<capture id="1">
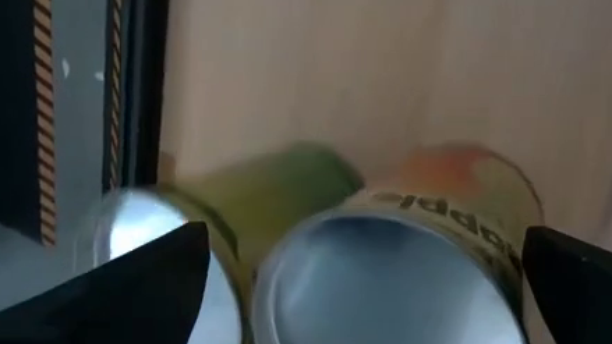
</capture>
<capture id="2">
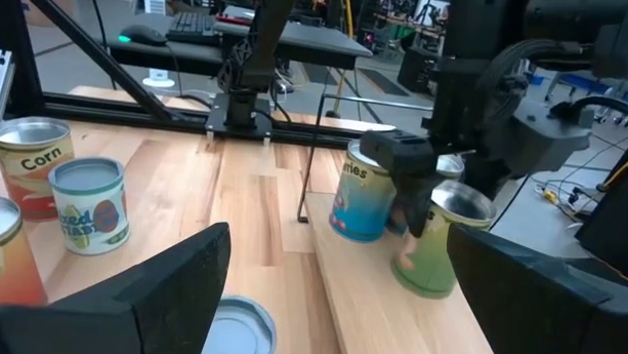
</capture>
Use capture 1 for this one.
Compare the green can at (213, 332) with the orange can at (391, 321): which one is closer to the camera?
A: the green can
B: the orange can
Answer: B
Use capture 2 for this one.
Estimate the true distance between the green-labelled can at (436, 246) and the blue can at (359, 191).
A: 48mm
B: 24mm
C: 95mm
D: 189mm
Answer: C
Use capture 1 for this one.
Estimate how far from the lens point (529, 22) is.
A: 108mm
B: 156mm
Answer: B
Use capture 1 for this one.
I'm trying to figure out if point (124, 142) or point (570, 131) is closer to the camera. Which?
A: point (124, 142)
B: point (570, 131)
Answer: B
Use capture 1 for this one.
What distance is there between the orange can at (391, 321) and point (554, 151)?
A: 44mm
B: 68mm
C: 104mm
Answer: C
